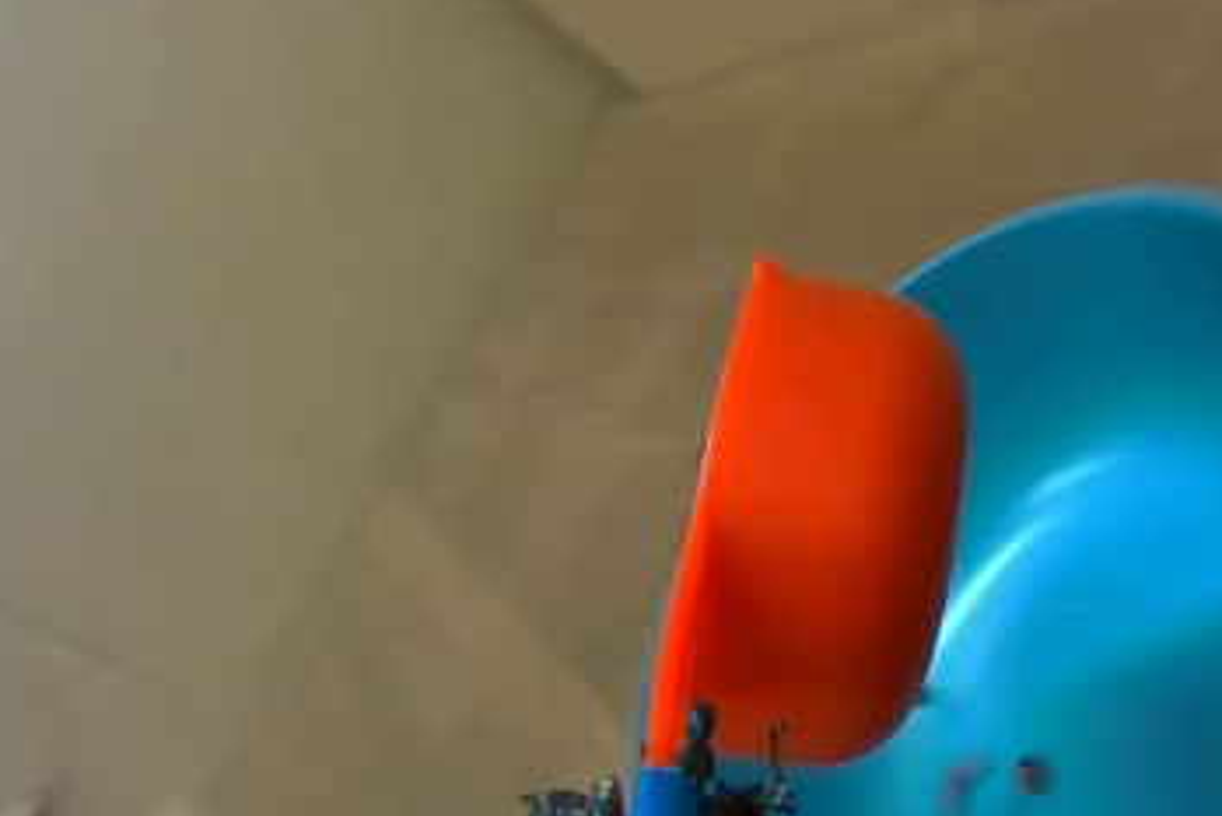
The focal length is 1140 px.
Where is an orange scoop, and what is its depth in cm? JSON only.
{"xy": [817, 551], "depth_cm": 12.3}
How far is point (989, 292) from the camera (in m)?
0.244
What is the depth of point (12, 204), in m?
0.790
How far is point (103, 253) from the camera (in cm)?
82.3
